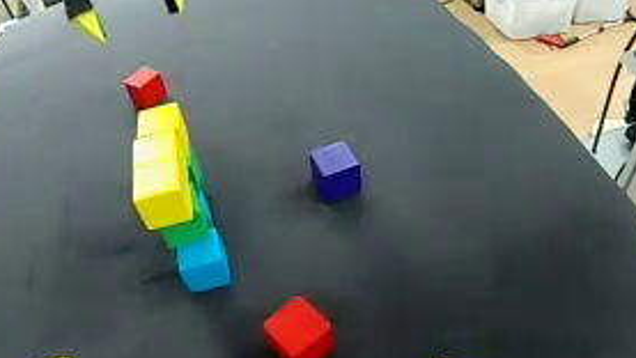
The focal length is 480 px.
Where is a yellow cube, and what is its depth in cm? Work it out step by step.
Pixel: (159, 182)
Edge pixels: (157, 159), (167, 225)
Apparent size = sqrt((167 - 157)**2 + (225 - 159)**2) = 67 px
Actual size ~ 4.2 cm
Depth = focal length * actual size / apparent size = 480 * 4.2 / 67 = 30.1 cm
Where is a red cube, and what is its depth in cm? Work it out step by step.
Pixel: (301, 336)
Edge pixels: (277, 355), (320, 313)
Apparent size = sqrt((320 - 277)**2 + (355 - 313)**2) = 60 px
Actual size ~ 3.5 cm
Depth = focal length * actual size / apparent size = 480 * 3.5 / 60 = 28.0 cm
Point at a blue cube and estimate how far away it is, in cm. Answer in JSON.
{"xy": [205, 267], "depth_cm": 32.2}
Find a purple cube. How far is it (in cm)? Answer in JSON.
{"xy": [336, 168], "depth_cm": 35.6}
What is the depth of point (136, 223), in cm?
39.9
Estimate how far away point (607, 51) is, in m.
1.610
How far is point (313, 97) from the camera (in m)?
0.469
